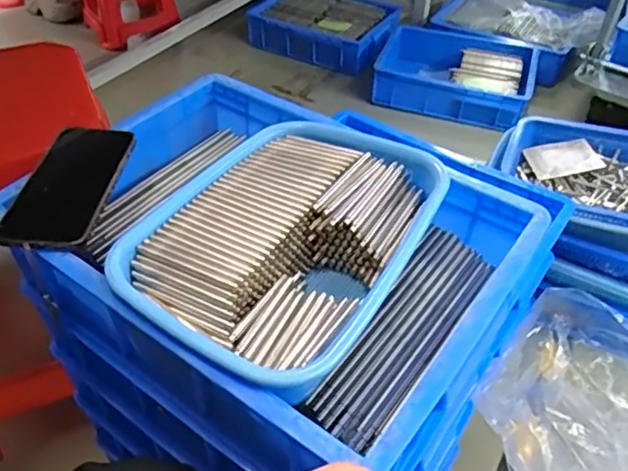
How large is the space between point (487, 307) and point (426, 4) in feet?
5.133

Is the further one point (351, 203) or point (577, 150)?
point (577, 150)

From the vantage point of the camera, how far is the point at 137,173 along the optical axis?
621 mm

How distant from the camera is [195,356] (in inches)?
15.56

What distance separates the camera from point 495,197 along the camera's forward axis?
1.768 ft

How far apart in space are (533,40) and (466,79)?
0.267 m

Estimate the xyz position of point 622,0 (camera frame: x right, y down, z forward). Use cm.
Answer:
(68.8, -52.6, 133.0)

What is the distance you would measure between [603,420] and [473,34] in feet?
4.074

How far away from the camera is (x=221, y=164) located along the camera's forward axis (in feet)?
1.813

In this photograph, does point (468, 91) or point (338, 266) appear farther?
point (468, 91)

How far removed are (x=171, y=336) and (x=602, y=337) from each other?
33.38 inches

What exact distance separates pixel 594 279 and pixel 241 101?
644 millimetres

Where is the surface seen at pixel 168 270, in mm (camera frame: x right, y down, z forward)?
(-117, 28, 463)

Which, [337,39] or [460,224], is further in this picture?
[337,39]

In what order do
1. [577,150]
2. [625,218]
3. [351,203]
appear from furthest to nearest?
1. [577,150]
2. [625,218]
3. [351,203]

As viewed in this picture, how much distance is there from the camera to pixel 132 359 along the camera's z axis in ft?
1.677

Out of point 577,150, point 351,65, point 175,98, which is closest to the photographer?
point 175,98

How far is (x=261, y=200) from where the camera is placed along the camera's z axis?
53.2 cm

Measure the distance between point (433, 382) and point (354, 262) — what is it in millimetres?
159

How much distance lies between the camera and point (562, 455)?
2.881ft

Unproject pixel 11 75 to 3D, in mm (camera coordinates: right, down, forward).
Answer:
(-414, -219, 779)

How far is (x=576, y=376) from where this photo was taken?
38.40 inches

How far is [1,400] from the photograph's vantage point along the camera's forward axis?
78.0cm
